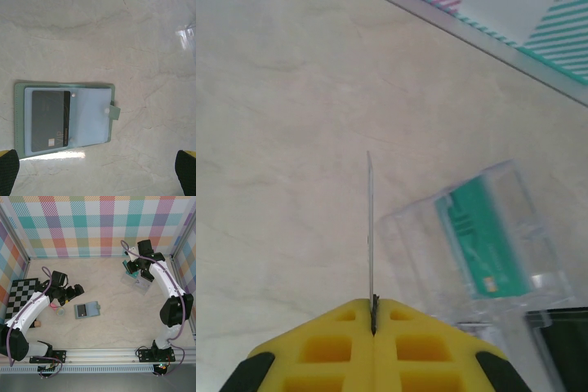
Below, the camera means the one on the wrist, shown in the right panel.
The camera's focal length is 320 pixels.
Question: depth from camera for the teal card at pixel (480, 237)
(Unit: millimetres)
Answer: Somewhere near 244 millimetres.

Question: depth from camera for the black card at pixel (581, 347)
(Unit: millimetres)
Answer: Somewhere near 210 millimetres.

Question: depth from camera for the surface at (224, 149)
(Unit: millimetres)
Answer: Somewhere near 321 millimetres.

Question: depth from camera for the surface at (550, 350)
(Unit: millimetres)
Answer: Somewhere near 226 millimetres.

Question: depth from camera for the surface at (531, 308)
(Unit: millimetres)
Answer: Somewhere near 236 millimetres.

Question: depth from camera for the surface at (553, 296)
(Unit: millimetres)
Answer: Somewhere near 315 millimetres.

